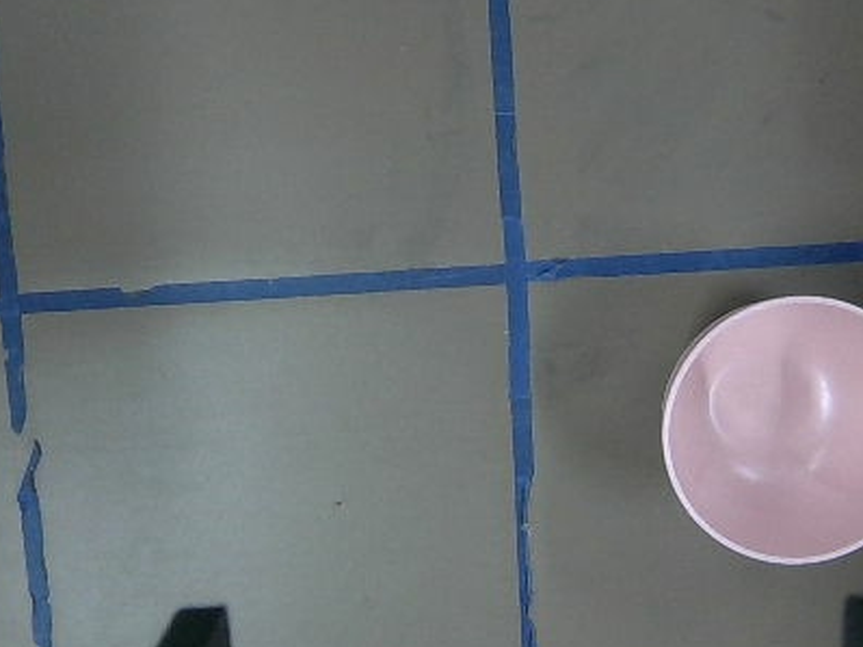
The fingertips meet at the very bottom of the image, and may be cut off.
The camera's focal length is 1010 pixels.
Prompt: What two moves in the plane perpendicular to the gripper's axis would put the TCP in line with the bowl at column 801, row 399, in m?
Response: You'd move 0.152 m to the right and 0.042 m down.

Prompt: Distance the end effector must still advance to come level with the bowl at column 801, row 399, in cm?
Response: About 32.3 cm.

